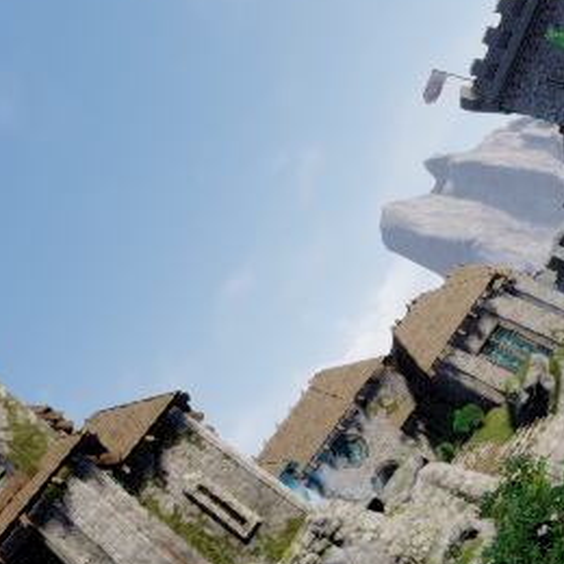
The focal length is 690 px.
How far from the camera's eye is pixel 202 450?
2235 cm

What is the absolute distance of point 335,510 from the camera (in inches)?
799

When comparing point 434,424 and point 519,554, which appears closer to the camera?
point 519,554

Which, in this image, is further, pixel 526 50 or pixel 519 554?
pixel 526 50

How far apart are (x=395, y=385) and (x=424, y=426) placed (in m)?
2.77

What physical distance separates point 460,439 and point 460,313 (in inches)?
263

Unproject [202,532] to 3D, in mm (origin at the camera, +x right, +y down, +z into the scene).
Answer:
(-2523, 7610, 20971)

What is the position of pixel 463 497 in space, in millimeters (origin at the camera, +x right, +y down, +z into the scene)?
(6216, 7802, 26756)

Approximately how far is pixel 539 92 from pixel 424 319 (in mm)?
28684

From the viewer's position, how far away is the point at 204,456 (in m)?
22.2

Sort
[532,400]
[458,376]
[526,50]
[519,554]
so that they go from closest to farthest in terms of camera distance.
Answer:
[519,554] < [532,400] < [458,376] < [526,50]

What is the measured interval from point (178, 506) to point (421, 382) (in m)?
21.8

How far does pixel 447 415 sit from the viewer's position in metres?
39.3

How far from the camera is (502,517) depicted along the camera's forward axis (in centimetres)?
1895

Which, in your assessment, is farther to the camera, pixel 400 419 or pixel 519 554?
pixel 400 419

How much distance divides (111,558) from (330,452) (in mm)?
23577

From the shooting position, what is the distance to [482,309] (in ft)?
132

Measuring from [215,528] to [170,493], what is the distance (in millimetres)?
1834

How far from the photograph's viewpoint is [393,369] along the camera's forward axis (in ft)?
142

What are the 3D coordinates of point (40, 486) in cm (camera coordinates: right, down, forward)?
(-685, 580, 1862)

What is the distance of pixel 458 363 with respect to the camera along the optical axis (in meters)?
38.8

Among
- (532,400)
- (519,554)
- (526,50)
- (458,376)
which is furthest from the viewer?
(526,50)

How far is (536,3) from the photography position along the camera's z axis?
59200mm
